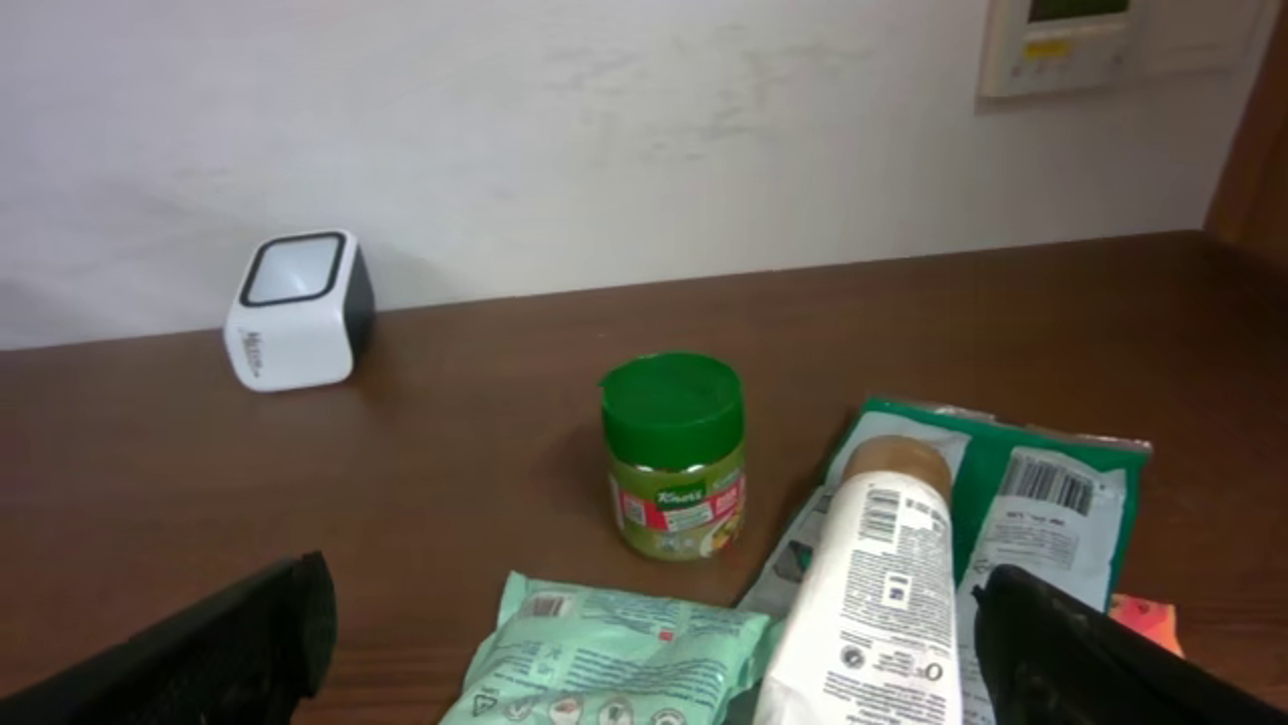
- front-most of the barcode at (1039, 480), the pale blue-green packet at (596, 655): pale blue-green packet
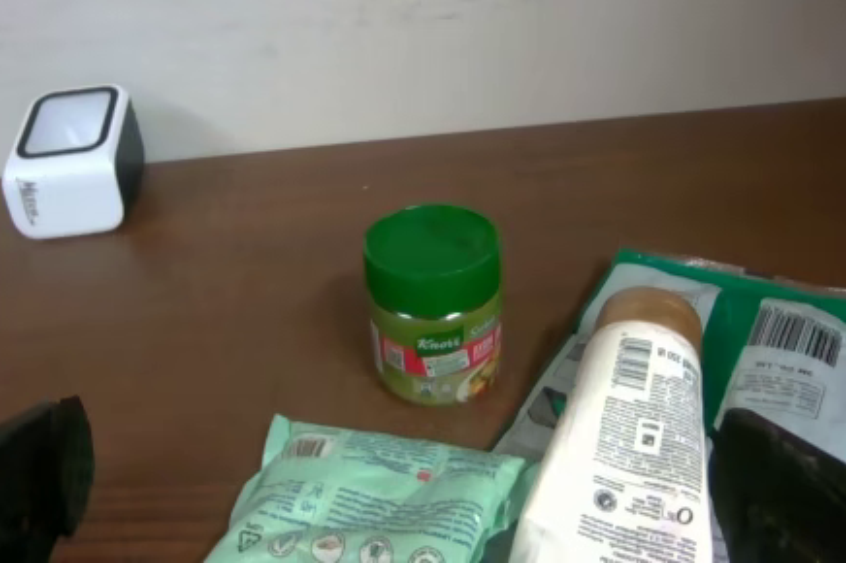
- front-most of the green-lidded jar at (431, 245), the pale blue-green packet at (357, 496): pale blue-green packet
